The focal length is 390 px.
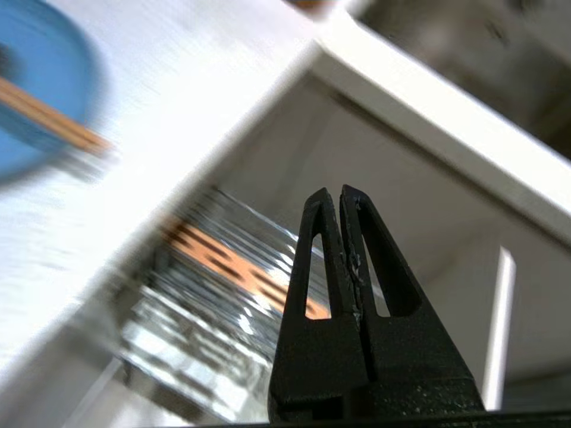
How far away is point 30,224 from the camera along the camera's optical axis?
26.7 centimetres

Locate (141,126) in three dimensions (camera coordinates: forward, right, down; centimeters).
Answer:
(33.3, -11.8, -7.2)

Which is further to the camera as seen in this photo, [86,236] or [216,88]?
[216,88]

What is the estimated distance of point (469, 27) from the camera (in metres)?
0.830

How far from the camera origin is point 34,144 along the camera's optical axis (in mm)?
290

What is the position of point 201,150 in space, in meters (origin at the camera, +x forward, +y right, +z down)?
(0.336, -0.070, -0.053)

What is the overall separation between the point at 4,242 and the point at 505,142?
1.661 feet

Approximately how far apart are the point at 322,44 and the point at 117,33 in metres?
0.217

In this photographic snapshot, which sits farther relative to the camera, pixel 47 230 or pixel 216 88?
pixel 216 88

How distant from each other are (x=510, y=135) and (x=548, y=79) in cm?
51.3

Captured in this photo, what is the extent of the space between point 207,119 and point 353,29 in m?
0.248

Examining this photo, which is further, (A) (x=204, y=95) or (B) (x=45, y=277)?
(A) (x=204, y=95)

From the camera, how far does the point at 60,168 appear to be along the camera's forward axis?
29.3 centimetres

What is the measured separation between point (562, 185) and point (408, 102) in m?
0.219

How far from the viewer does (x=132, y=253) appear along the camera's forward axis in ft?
0.925

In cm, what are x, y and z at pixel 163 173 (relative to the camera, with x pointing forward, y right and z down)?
(31.5, -9.4, -3.1)

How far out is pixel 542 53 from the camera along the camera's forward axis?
0.809 m

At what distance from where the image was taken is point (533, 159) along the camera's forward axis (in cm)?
46.8

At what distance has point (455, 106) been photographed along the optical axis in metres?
0.471

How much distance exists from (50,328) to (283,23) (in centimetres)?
38.5

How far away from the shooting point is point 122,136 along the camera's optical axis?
0.323m
